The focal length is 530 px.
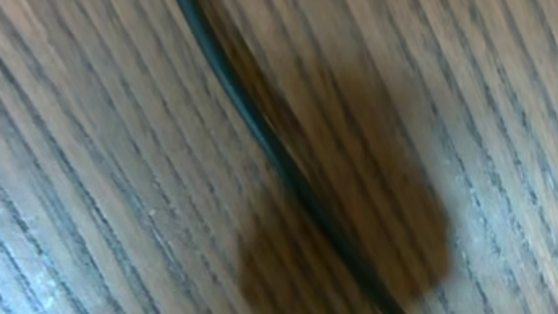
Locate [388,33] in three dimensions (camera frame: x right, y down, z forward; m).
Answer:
(0.024, -0.027, 0.111)

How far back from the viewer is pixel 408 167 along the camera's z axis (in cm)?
11.5

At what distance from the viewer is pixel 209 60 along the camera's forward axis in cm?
11.1

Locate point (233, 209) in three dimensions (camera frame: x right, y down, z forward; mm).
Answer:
(-9, 12, 118)

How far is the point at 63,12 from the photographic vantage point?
0.367ft

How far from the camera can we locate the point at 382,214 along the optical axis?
0.384 ft

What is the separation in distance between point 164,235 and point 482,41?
0.082 meters

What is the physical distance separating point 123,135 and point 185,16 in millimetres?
27

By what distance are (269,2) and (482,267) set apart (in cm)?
7.7

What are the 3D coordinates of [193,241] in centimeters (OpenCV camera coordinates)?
(-1.8, 1.9, 11.9)

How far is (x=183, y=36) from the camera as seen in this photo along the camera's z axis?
0.368 ft

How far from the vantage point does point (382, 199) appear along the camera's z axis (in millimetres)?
117

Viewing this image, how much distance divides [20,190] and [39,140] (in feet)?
0.037

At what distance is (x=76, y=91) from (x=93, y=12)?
0.053ft

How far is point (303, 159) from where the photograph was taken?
115mm

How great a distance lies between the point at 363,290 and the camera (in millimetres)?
120

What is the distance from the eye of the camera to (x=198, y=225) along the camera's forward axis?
0.389ft

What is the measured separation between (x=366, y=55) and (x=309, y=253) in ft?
0.149
